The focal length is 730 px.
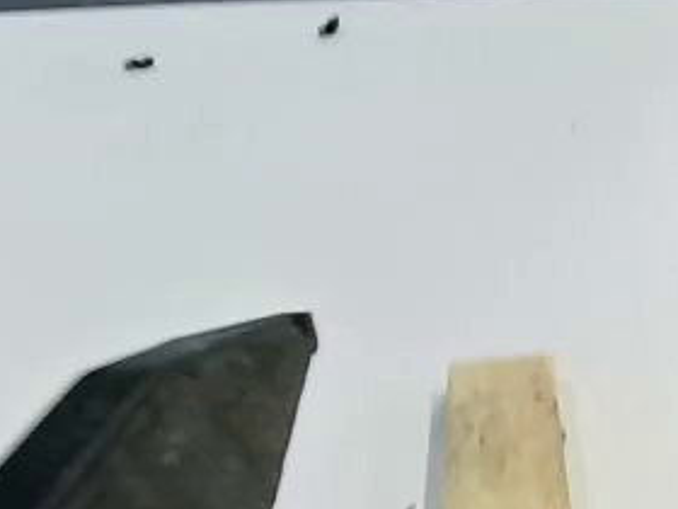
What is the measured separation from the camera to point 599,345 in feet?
0.68

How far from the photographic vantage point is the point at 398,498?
0.586ft

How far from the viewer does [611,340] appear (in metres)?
0.21

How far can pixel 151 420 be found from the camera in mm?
71

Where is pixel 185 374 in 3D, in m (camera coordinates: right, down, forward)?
(-0.014, 0.012, 0.076)

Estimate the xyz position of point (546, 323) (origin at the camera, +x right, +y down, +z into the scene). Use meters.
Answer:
(0.063, 0.021, 0.218)

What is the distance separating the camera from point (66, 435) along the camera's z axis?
2.67 inches

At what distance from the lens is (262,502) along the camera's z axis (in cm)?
8.7

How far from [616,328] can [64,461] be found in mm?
179

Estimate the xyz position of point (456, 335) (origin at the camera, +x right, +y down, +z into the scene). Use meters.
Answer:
(0.035, 0.025, 0.222)

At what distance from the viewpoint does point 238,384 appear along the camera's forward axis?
8.5 cm

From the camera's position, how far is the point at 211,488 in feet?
0.25

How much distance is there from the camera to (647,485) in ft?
0.54
